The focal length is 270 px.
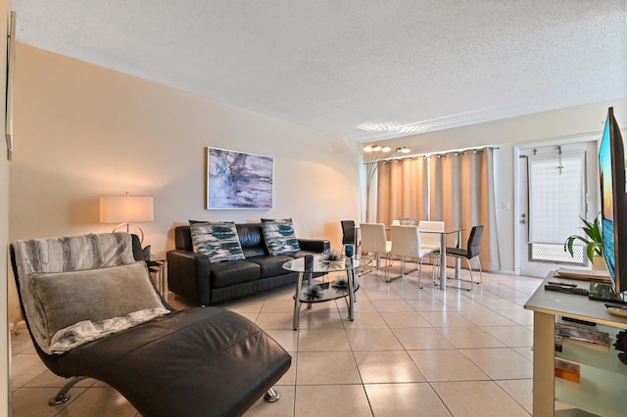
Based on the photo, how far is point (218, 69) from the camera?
2.90 meters

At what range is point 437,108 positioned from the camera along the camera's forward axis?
397 cm

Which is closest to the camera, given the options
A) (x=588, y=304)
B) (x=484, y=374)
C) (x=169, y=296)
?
(x=588, y=304)

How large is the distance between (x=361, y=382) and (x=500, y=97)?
3.84 metres

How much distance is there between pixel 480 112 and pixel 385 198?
92.9 inches

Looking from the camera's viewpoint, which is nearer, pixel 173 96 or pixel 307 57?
pixel 307 57

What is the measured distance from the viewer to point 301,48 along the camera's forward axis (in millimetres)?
2477

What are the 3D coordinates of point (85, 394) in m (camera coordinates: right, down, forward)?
(-1.34, 1.10, 1.60)

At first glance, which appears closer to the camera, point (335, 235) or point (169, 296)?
point (169, 296)

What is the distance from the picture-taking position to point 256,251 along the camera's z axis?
3.85 metres

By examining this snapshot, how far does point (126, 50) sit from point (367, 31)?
2.20 metres

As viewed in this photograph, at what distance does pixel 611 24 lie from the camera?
7.16 feet

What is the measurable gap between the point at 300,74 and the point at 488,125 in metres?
3.57

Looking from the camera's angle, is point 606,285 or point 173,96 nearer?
point 606,285

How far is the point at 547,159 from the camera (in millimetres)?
4246

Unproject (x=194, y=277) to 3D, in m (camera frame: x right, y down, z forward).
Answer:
(-1.22, 0.71, 2.79)

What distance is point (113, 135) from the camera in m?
2.93

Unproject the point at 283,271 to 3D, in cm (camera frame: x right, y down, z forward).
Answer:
(-38, 81, 348)

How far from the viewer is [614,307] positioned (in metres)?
1.14

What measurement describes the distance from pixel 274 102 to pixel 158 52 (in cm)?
154

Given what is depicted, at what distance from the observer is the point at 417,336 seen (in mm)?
2352

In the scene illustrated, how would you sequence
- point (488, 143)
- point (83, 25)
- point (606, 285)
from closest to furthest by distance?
point (606, 285) → point (83, 25) → point (488, 143)

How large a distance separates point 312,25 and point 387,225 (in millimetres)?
4381
